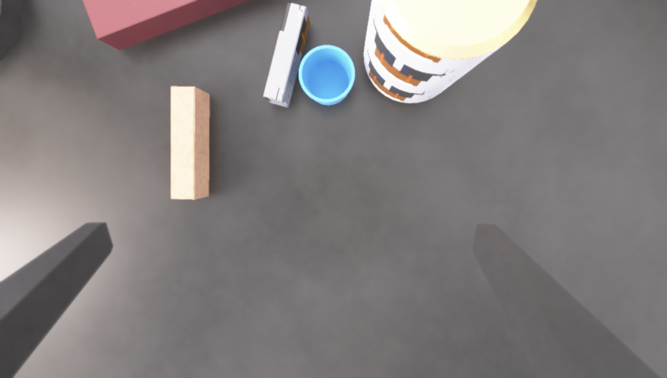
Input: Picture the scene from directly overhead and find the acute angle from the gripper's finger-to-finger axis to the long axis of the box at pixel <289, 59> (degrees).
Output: 75
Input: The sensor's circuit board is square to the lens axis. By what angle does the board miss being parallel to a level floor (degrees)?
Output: 4
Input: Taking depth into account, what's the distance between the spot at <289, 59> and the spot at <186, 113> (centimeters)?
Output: 7.5
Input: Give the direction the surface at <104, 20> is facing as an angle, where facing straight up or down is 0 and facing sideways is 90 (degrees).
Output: 0
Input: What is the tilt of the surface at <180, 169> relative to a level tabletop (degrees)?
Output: 0
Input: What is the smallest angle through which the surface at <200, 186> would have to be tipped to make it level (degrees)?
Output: 90
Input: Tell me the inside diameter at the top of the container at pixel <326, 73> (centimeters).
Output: 3.2
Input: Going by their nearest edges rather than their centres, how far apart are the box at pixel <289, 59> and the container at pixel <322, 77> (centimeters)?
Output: 0.5
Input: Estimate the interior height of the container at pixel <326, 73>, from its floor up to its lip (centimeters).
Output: 2.3
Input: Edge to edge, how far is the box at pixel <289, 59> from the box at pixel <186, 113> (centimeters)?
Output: 4.5
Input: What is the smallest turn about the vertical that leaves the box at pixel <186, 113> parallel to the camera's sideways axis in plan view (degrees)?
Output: 89
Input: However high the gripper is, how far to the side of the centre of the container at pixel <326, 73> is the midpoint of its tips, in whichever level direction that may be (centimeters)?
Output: 7.7
